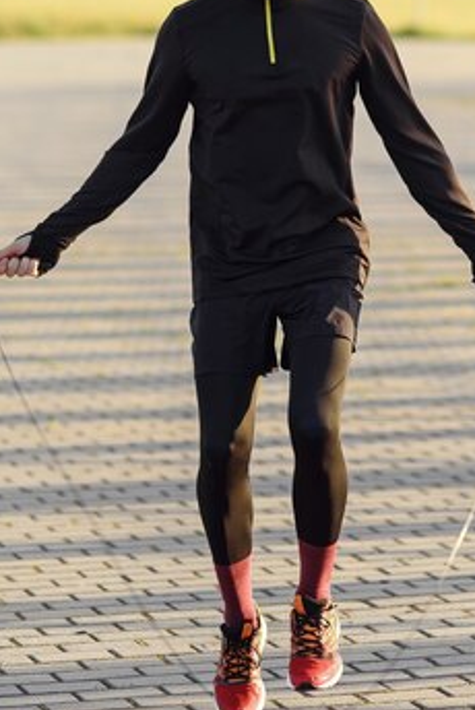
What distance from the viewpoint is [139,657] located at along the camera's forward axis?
20.9 ft

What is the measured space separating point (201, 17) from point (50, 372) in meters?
5.73

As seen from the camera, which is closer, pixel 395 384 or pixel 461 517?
pixel 461 517

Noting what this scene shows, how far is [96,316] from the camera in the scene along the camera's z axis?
1346 centimetres

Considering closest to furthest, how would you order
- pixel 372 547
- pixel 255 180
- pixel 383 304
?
pixel 255 180, pixel 372 547, pixel 383 304

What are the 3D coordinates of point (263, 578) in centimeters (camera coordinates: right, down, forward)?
(7, 57, 727)

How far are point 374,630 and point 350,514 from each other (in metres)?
1.58

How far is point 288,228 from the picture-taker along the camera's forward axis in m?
5.81

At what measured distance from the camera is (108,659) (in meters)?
6.35

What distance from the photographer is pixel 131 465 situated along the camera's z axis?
29.9 ft

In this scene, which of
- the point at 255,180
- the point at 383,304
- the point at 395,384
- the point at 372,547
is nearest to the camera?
the point at 255,180

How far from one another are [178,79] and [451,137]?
73.6 ft

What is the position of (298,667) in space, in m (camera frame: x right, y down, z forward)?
(0.13, 0.65, 5.93)

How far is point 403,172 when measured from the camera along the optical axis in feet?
19.7

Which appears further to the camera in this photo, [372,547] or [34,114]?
[34,114]

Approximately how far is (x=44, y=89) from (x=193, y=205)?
114 feet

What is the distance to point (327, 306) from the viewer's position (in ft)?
19.1

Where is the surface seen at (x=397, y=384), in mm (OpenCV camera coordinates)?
(619, 116, 11025)

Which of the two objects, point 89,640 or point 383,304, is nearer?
point 89,640

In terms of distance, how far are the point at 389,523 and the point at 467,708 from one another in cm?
222

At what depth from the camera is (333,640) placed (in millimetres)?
5968

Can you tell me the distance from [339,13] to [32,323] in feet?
24.8

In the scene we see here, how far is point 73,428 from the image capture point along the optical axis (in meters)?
9.91
